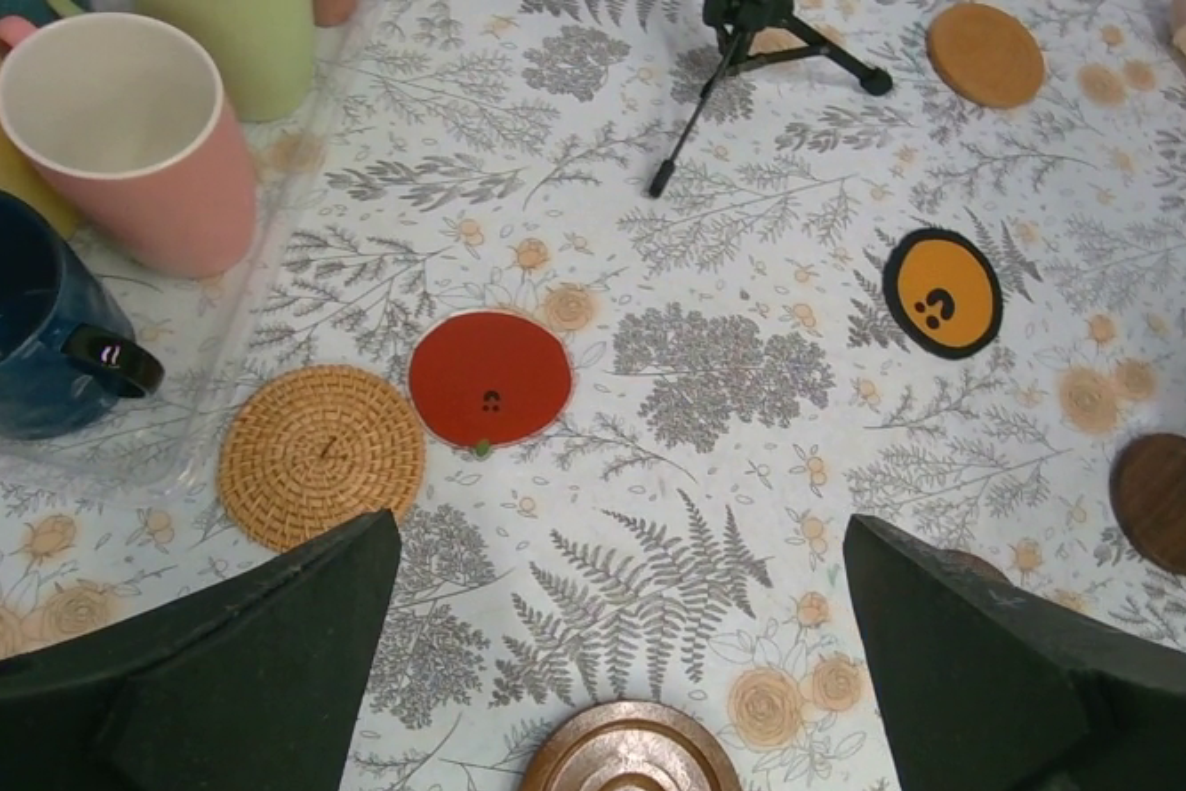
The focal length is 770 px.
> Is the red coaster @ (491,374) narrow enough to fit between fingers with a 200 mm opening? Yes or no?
yes
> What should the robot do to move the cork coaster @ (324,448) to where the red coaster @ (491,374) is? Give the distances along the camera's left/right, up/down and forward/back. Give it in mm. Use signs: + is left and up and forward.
[-79, 40, 30]
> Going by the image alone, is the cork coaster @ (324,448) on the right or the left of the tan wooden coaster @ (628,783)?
left
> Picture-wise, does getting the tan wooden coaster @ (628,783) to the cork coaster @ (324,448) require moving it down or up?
up
